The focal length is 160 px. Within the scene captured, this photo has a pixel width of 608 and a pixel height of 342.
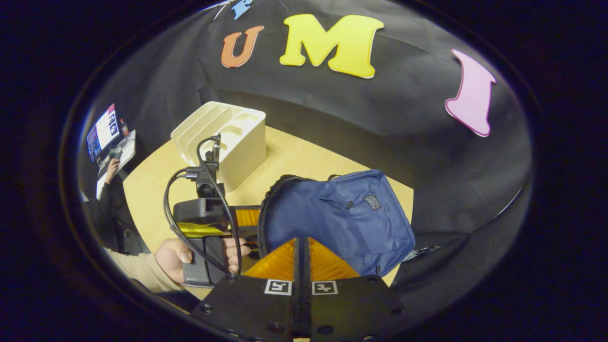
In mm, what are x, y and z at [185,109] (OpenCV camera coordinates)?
(-778, -589, 714)

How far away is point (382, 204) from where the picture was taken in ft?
1.25

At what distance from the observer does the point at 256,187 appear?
1.613 ft

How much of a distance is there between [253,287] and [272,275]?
0.065 feet

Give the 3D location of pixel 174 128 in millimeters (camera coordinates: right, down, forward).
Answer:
(-1000, -518, 845)

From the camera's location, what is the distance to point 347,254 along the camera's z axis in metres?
0.31

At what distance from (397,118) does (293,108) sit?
377 mm

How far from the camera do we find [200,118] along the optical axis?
0.46 m

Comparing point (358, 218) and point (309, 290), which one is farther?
point (358, 218)

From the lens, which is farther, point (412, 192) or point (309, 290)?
point (412, 192)

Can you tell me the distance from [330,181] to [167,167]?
0.71 m

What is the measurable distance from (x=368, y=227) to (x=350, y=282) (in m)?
0.32

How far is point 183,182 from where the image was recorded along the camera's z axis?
0.49 meters

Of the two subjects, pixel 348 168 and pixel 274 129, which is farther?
pixel 274 129

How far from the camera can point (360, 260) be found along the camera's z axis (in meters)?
0.30

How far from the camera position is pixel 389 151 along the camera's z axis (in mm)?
454

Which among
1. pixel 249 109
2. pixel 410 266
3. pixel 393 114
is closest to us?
pixel 393 114

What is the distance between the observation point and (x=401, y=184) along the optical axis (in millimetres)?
530

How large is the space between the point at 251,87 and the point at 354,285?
0.80m

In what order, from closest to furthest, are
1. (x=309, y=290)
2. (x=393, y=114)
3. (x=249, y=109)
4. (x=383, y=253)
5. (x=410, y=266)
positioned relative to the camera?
(x=309, y=290)
(x=383, y=253)
(x=393, y=114)
(x=249, y=109)
(x=410, y=266)

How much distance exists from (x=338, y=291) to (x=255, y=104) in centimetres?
78.8

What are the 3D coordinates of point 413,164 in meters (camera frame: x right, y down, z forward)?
(0.385, -0.084, 0.432)

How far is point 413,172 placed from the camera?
17.92 inches
